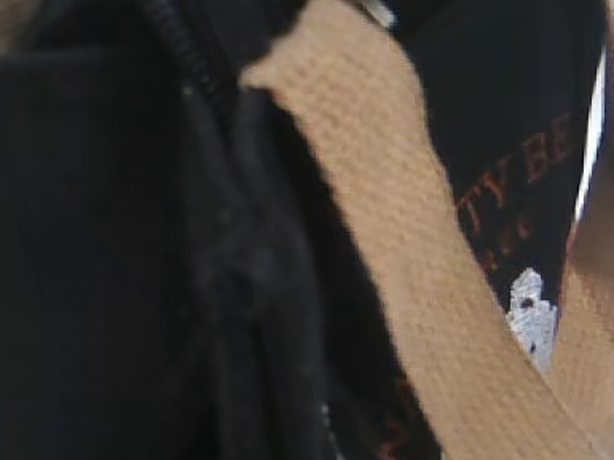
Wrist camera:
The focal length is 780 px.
pixel (401, 107) distance from pixel (58, 99) (centimeters):
4.6
measured depth of pixel (307, 165) (centimeters):
9.9
pixel (401, 107) z-depth (centimeters):
10.5
range to pixel (429, 176) (centimeters):
11.5
3D distance between pixel (448, 251) and pixel (429, 176) (centimeters):
1.6
pixel (58, 99) vs pixel (448, 251) farther:
pixel (448, 251)
direct distance pixel (185, 0)–pixel (90, 230) (centimeters):
3.7
depth of pixel (90, 230) (centimeters):
11.4
